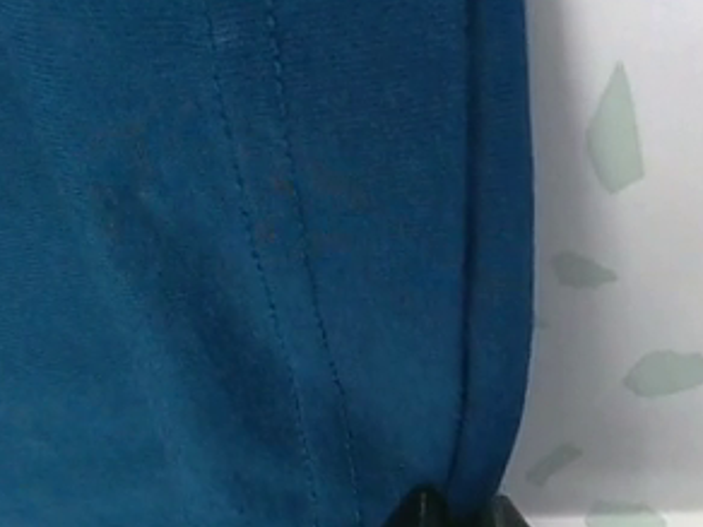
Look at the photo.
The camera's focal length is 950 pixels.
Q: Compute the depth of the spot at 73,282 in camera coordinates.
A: 136 mm
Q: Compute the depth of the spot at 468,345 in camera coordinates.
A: 124 mm
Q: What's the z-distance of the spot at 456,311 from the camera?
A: 121 mm
